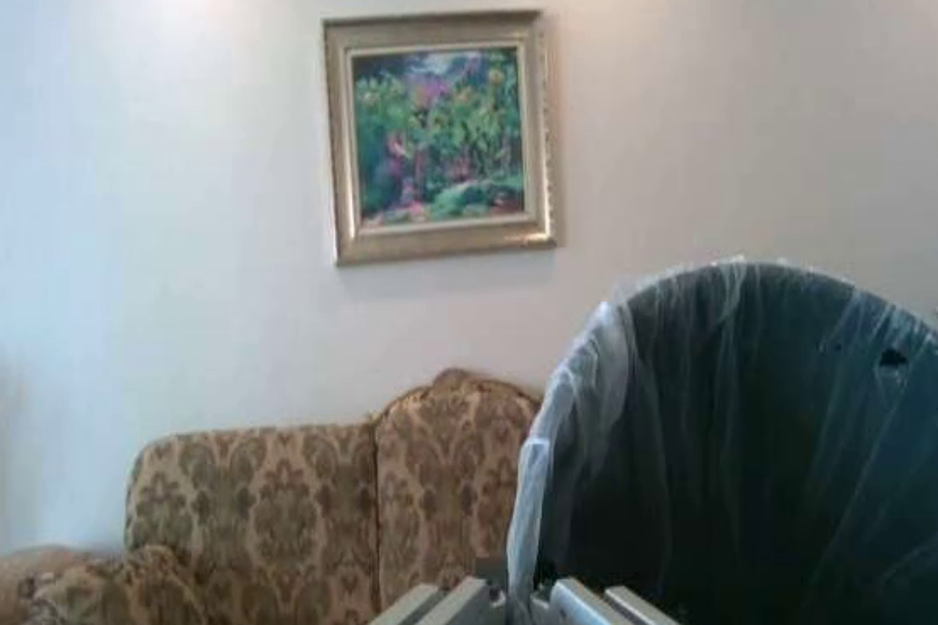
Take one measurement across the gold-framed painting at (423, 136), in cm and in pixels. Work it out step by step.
True size ~ 76.9 cm
Edge pixels: (333, 142), (549, 130)
Apparent size = sqrt((549 - 333)**2 + (142 - 130)**2) = 216 px
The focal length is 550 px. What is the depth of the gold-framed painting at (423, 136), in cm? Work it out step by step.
Depth = focal length * true size / apparent size = 550 * 76.9 / 216 = 195.8 cm
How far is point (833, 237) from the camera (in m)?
2.08
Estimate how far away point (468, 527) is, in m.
1.65
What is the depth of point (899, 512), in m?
0.22
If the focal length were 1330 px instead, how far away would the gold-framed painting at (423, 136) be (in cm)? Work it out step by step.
Depth = focal length * true size / apparent size = 1330 * 76.9 / 216 = 473.5 cm
